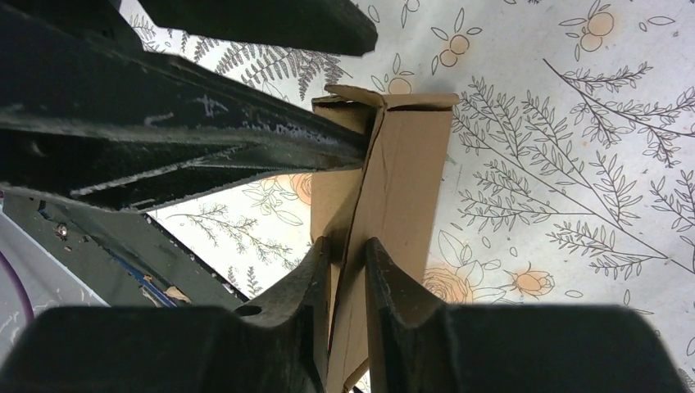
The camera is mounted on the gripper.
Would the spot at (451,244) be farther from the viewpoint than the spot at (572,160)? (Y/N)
Y
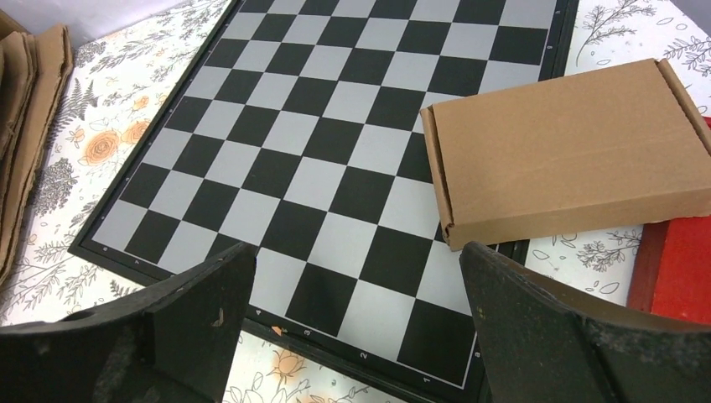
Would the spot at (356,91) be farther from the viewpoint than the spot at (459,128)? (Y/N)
Y
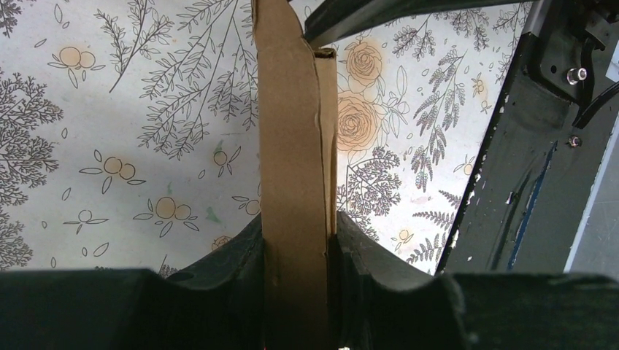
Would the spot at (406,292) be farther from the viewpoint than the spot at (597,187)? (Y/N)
N
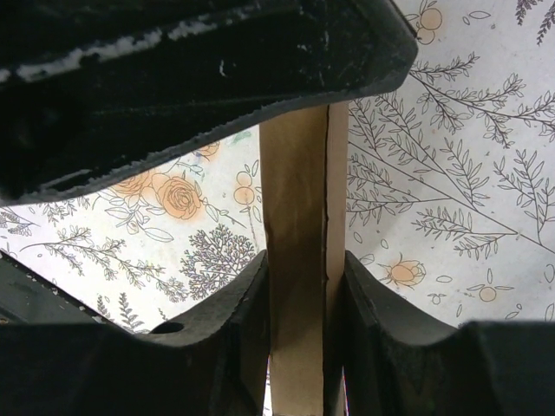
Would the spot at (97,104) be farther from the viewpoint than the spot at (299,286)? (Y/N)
N
